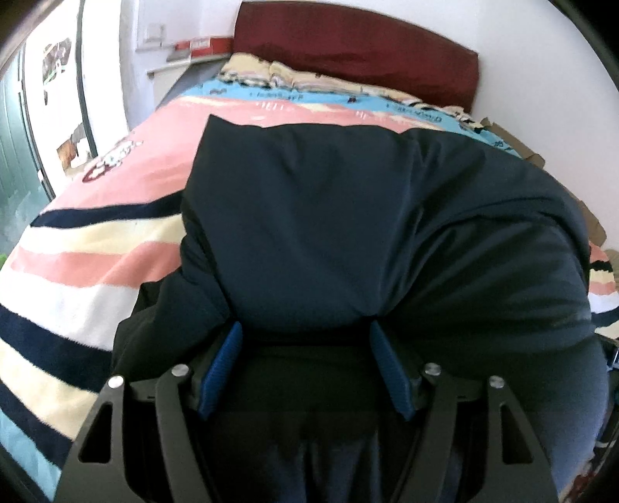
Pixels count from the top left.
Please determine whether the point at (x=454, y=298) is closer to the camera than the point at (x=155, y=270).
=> Yes
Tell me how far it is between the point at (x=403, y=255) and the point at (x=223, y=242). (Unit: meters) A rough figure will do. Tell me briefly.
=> That's roughly 0.08m.
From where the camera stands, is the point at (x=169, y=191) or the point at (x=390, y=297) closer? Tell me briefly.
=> The point at (x=390, y=297).
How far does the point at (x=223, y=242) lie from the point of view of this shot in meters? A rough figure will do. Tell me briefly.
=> It's 0.10m away.
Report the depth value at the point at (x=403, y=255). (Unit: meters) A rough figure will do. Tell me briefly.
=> Looks like 0.11m.
